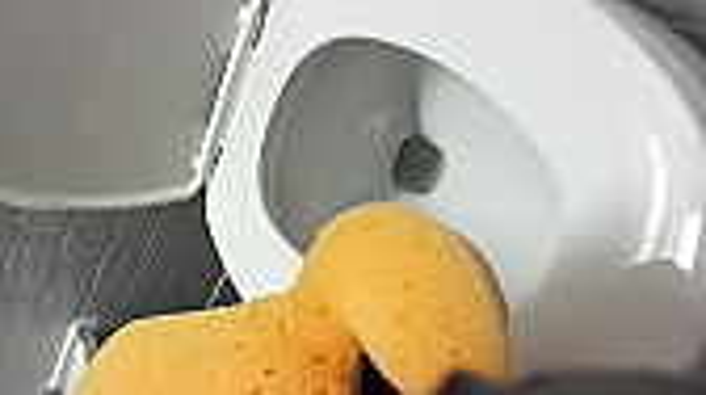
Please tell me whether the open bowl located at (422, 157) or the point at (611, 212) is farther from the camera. the open bowl located at (422, 157)
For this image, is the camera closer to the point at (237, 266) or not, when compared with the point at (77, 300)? yep
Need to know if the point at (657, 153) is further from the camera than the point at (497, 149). nope
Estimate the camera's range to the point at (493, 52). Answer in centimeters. 21cm
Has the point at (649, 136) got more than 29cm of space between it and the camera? nope
